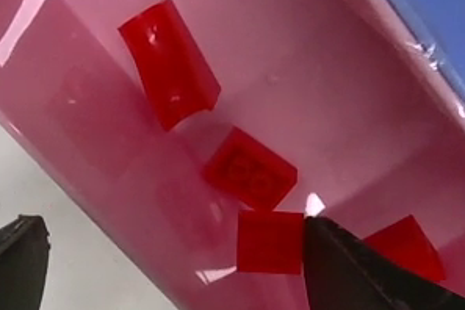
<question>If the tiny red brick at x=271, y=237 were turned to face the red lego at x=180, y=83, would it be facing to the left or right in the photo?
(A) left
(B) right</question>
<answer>A</answer>
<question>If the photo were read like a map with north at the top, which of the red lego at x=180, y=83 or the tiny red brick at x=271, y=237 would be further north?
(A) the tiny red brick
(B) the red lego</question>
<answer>B</answer>
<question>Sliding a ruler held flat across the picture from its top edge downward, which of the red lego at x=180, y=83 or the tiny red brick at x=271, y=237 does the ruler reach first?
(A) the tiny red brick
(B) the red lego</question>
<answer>B</answer>
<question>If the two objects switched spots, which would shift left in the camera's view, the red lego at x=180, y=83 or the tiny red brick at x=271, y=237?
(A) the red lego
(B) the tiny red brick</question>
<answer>B</answer>
